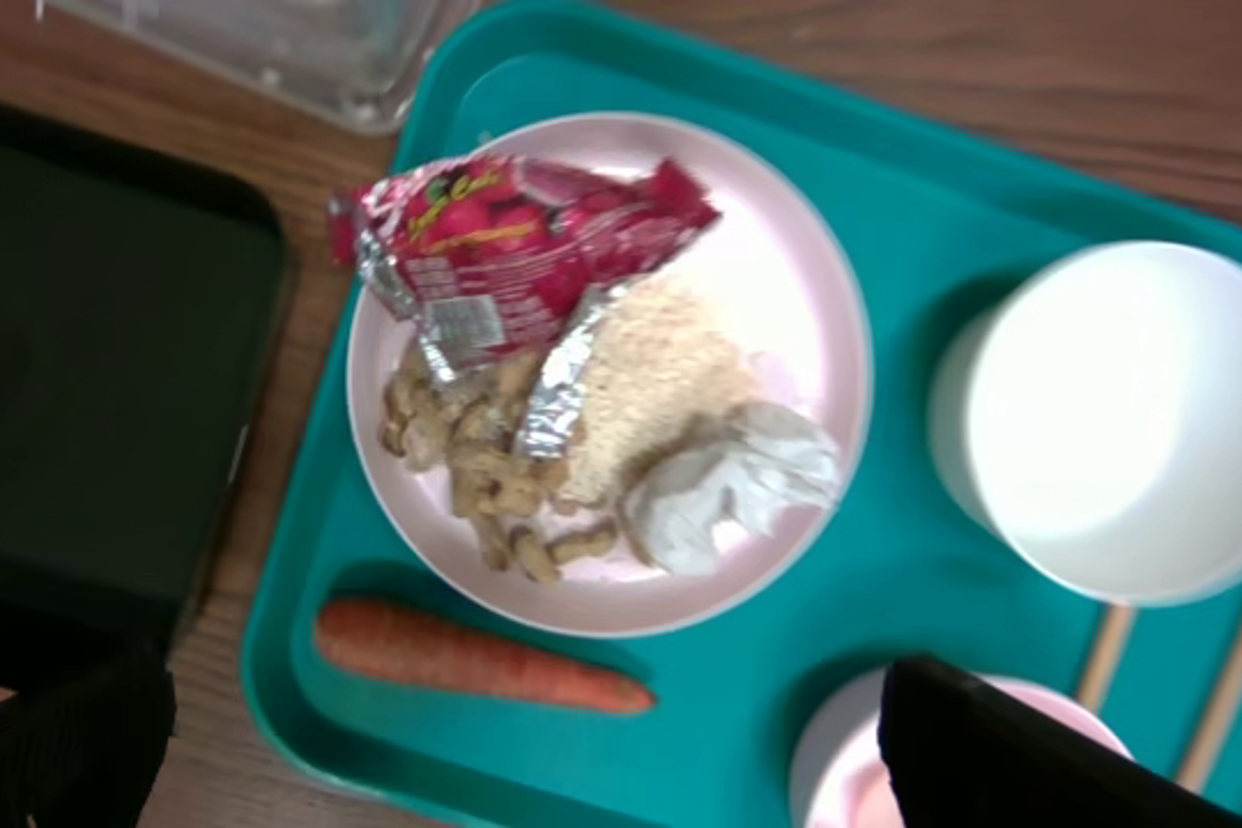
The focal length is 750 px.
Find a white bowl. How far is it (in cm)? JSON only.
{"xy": [1095, 392], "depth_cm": 28.7}
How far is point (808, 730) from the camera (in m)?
0.285
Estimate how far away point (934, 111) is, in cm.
28.7
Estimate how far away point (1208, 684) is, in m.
0.296
